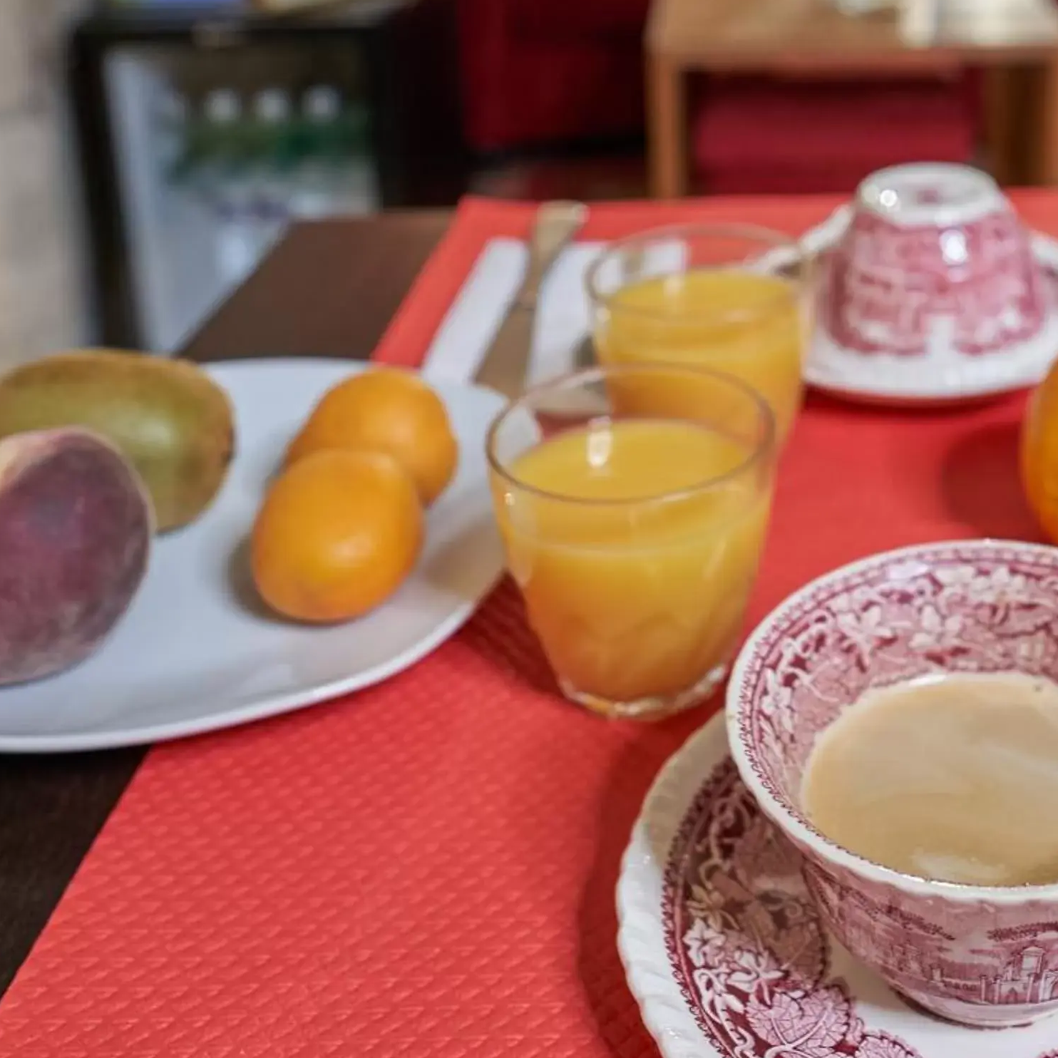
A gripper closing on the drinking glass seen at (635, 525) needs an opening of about 8.3 centimetres.
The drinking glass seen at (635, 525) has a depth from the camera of 57.3 centimetres.
